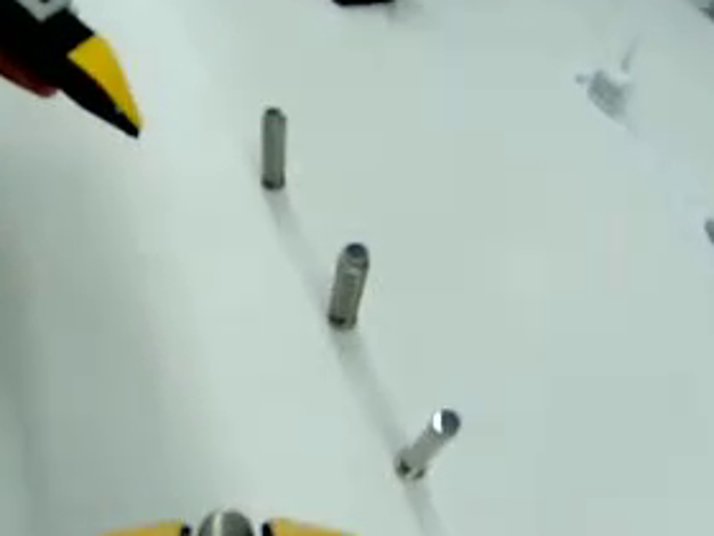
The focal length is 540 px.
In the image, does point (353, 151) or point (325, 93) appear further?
point (325, 93)

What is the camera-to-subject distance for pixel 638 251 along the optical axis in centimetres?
35.9

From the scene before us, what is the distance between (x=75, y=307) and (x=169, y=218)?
8.3 centimetres

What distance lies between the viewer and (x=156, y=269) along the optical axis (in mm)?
293

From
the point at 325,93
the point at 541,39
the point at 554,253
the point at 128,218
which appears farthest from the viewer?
the point at 541,39

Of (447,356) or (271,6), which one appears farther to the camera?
(271,6)

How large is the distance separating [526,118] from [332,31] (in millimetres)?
201

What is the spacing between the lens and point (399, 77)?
446 mm

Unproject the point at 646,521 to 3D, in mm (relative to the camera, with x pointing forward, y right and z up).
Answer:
(240, 168, -133)

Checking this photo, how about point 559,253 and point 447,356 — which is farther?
point 559,253

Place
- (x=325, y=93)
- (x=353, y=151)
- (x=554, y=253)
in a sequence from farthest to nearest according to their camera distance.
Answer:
1. (x=325, y=93)
2. (x=353, y=151)
3. (x=554, y=253)

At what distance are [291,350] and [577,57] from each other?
471mm

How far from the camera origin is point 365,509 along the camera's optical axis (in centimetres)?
23.0

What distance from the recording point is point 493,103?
17.34 inches

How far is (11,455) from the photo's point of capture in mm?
212

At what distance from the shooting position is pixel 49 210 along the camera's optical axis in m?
0.309

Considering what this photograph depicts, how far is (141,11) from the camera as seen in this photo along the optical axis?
19.22 inches

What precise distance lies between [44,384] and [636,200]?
1.427ft

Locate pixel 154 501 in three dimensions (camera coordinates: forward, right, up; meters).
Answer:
(0.215, -0.088, -0.108)

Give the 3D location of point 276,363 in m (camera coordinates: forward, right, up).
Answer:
(0.268, -0.040, -0.049)

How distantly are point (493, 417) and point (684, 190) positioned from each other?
0.308m

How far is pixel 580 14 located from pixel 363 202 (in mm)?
503

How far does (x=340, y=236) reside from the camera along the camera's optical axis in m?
0.326
